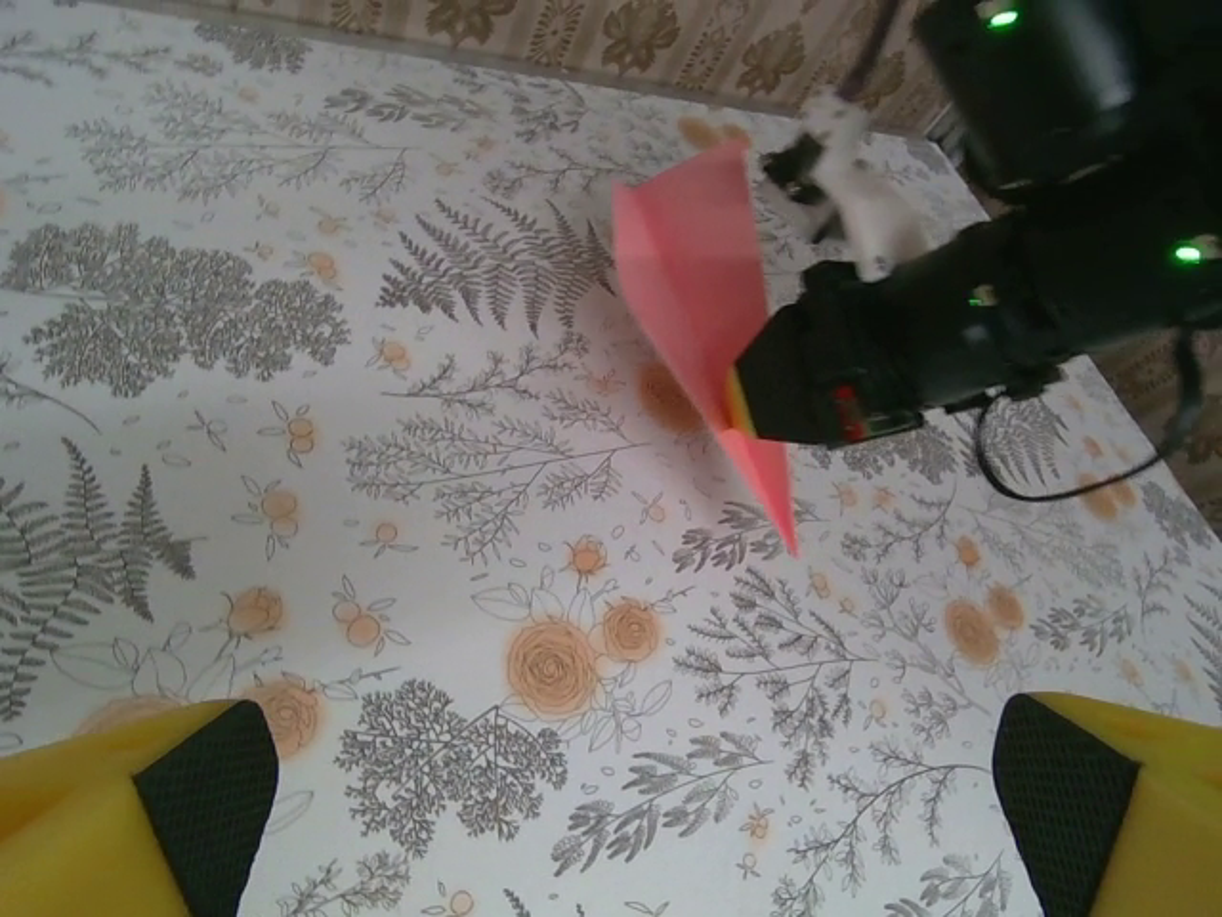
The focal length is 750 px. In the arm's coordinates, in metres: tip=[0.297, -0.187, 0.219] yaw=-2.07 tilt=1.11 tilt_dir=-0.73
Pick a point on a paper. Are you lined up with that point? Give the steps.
Paper: at (692, 258)
Where the gripper would land if lowered vertically: (369, 881)
Error right in the picture ≈ 0.092 m
Error up in the picture ≈ 0.262 m
Picture right, in the arm's axes = (cos(yaw), sin(yaw)) = (cos(-2.07), sin(-2.07)) = (-0.479, -0.878)
Picture up, in the arm's axes = (-sin(yaw), cos(yaw)) = (0.878, -0.479)
Move = error right * picture right + error up * picture up = 0.092 * (-0.479, -0.878) + 0.262 * (0.878, -0.479) = (0.186, -0.206) m
Target = tip + move = (0.297, -0.187) + (0.186, -0.206) = (0.483, -0.393) m
Distance to move = sqrt(0.186^2 + (-0.206)^2) = 0.278 m
Lined up (within 0.02 m)? 0.278 >= 0.02, so no
